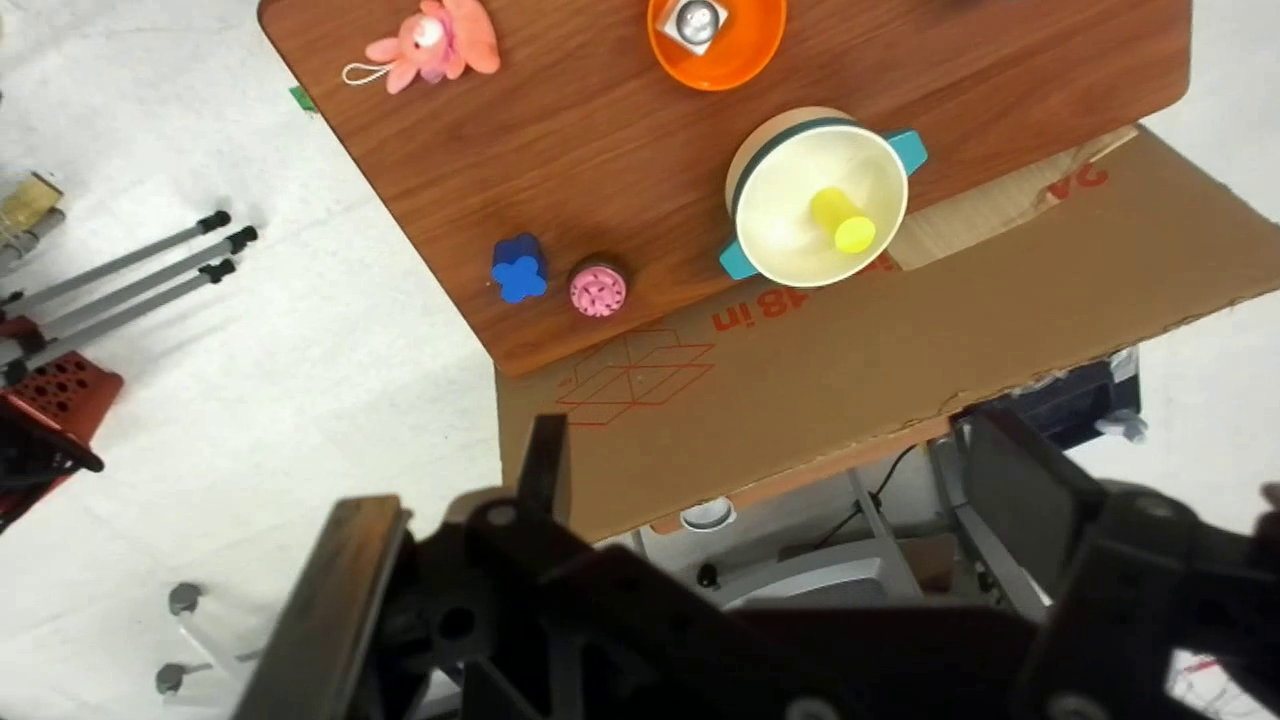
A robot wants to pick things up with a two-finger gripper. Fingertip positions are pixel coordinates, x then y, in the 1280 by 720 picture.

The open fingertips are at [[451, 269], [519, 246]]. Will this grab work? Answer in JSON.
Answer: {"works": false, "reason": "finger_hits_object"}

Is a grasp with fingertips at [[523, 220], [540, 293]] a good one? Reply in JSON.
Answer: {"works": true}

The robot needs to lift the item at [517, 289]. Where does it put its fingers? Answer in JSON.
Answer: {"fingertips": [[486, 270], [555, 251]]}

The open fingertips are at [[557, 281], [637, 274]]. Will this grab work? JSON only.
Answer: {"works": true}

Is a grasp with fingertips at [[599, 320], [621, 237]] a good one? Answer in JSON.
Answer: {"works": true}

